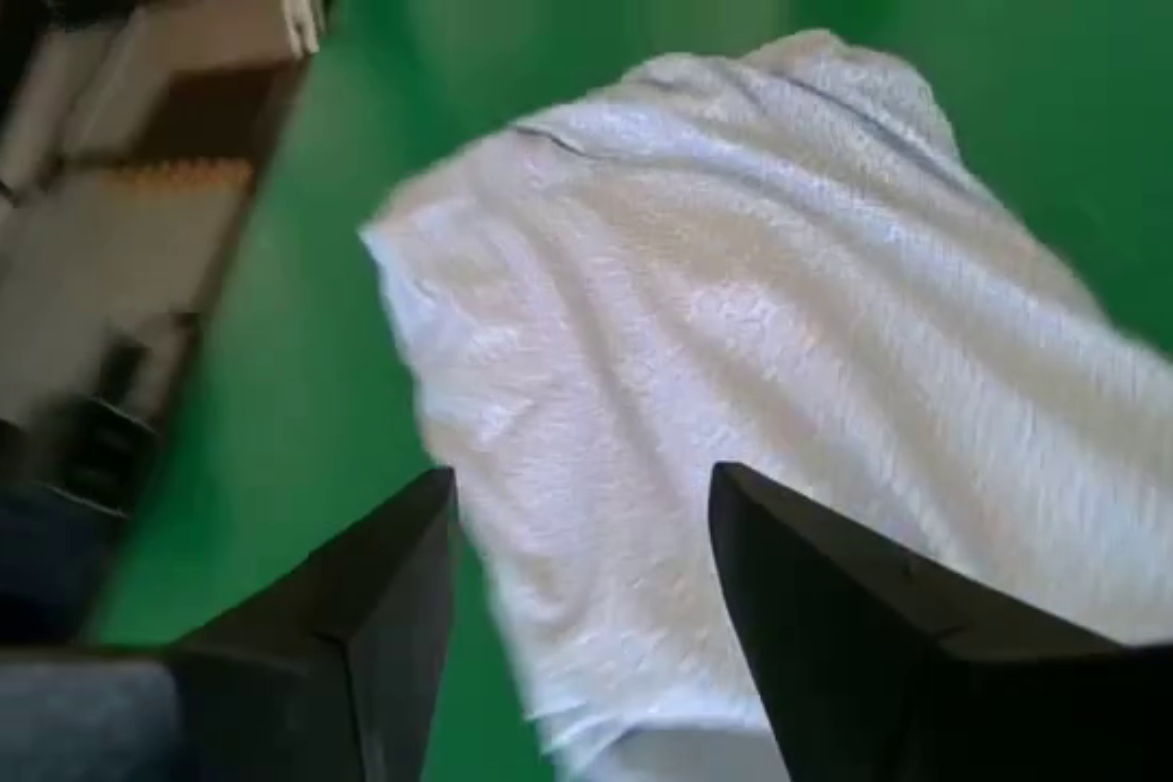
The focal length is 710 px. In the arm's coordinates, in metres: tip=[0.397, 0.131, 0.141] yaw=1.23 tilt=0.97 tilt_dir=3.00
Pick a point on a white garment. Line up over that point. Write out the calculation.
White garment: pixel (713, 272)
Where the gripper would land: (675, 680)
Offset right in the picture ≈ 0.034 m
Offset up in the picture ≈ 0.150 m
Picture right, in the arm's axes = (cos(yaw), sin(yaw)) = (cos(1.23), sin(1.23)) = (0.334, 0.942)
Picture up, in the arm's axes = (-sin(yaw), cos(yaw)) = (-0.942, 0.334)
Move = offset right * picture right + offset up * picture up = 0.034 * (0.334, 0.942) + 0.150 * (-0.942, 0.334) = (-0.130, 0.082) m
Target = tip + move = (0.397, 0.131) + (-0.130, 0.082) = (0.267, 0.213) m
Length of the move = sqrt((-0.130)^2 + 0.082^2) = 0.154 m
Lined up to begin with (within 0.02 m)? 0.154 >= 0.02, so no
